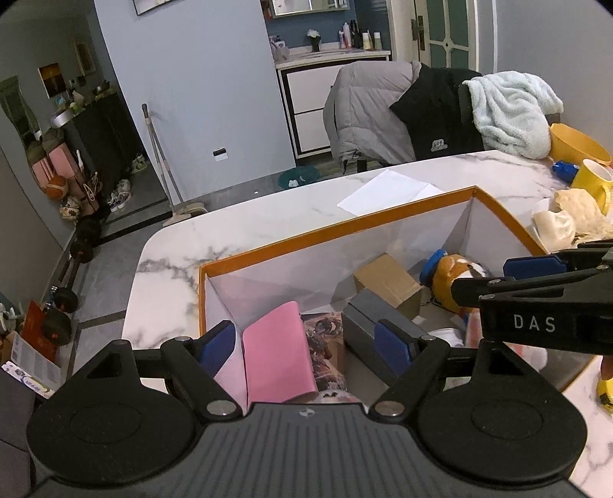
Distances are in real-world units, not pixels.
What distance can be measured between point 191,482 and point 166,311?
37.3 centimetres

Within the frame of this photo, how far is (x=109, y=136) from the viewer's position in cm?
231.0

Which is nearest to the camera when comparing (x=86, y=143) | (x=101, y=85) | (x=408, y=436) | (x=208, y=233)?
(x=408, y=436)

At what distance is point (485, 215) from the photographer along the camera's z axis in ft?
0.86

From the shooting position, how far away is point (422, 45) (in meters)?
1.36

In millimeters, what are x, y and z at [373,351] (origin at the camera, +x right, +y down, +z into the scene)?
(56, 80, 227)

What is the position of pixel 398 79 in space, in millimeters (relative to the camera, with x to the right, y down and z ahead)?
(279, -541, 725)

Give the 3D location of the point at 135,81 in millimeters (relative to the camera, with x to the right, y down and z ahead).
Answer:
(-986, -1011, 1197)

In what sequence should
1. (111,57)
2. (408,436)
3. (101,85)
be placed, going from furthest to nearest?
1. (101,85)
2. (111,57)
3. (408,436)

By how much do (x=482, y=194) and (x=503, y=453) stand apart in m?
0.28

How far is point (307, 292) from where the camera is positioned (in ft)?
0.98

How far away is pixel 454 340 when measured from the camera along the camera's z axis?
241 mm

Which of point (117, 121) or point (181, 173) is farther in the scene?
point (117, 121)

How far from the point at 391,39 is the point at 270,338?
6.461ft

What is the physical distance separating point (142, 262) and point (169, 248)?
0.06m

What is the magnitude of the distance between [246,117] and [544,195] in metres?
1.62

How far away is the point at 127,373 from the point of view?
67mm

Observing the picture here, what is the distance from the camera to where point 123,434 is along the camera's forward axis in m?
0.04

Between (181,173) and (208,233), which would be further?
(181,173)

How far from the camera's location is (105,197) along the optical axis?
7.213 feet

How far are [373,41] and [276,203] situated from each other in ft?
6.08

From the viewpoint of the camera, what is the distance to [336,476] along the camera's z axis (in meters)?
0.04

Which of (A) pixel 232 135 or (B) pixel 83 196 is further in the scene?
(B) pixel 83 196
